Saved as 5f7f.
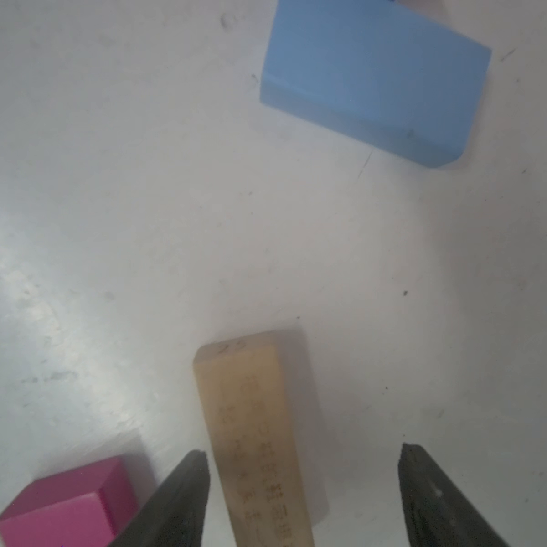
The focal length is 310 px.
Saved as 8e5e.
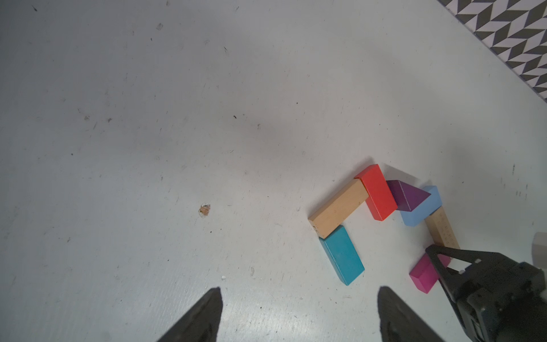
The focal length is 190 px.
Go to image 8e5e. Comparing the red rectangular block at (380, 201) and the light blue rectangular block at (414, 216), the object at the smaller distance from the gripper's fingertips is the red rectangular block.
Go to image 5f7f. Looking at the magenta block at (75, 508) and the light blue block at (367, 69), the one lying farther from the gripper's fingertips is the light blue block.
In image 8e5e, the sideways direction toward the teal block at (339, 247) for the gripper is right.
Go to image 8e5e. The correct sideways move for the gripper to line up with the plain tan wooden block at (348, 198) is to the right.
